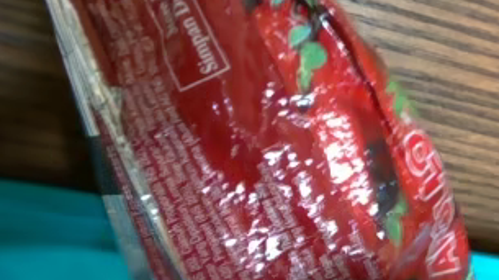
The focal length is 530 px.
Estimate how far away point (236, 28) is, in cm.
6.8
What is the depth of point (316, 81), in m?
0.070
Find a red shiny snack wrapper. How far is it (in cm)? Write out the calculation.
Position in the image: (247, 110)
Endpoints: (116, 174), (387, 78)
Span in the image = sqrt((387 - 116)^2 + (174 - 78)^2) = 288 px
True span: about 4.0 cm
Depth = focal length * true span / span in the image = 530 * 4.0 / 288 = 7.4 cm
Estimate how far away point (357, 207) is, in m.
0.073
